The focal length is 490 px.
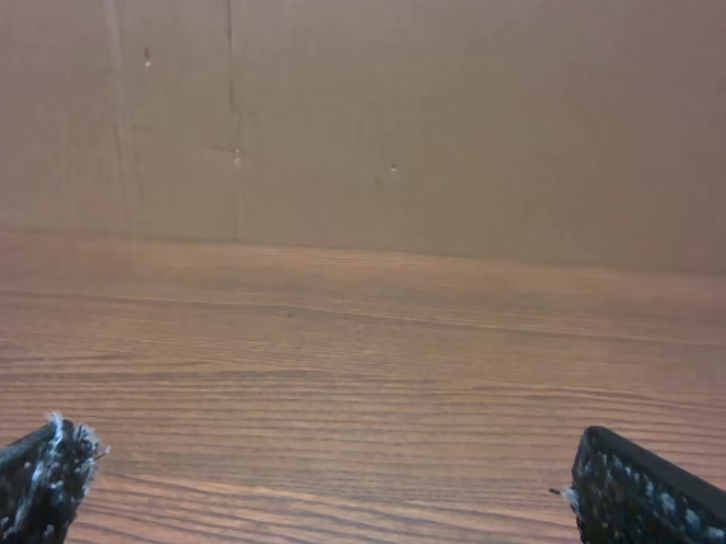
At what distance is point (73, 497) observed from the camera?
0.289ft

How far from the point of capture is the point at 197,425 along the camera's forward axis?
0.347m

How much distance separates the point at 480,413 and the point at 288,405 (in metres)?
0.148

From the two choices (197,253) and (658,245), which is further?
(658,245)

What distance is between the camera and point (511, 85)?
577 mm

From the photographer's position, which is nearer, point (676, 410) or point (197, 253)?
point (676, 410)

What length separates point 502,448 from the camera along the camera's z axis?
0.353 meters

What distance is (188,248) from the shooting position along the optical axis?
632mm

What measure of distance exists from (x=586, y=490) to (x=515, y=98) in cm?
56.3

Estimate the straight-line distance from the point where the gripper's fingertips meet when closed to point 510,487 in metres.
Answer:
0.269

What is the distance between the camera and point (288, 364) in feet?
1.376

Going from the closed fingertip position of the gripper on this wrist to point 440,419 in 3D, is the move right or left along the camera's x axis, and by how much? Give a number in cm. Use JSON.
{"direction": "right", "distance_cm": 6.3}

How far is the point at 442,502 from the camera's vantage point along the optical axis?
12.02 inches

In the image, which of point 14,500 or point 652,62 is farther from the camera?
point 652,62

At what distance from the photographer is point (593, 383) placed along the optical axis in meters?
0.433

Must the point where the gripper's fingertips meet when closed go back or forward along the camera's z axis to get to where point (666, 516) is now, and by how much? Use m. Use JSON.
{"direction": "back", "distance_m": 0.021}

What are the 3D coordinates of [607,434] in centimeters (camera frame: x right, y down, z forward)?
(4.4, 2.9, 9.1)

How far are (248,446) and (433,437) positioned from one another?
13.1 cm

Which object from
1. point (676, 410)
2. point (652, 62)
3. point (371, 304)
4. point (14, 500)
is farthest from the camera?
point (652, 62)

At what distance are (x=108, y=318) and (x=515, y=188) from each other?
494 millimetres

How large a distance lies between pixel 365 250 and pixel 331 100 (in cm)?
19.8

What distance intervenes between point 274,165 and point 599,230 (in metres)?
0.430

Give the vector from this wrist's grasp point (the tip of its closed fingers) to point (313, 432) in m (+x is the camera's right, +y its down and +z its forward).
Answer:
(-0.030, 0.081, 0.256)

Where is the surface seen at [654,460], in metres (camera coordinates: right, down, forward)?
(0.046, 0.030, 0.080)

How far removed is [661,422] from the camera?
0.392 meters

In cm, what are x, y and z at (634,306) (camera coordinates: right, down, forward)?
(30.8, 3.9, 57.3)

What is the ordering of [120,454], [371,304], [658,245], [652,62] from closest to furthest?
[120,454]
[371,304]
[652,62]
[658,245]
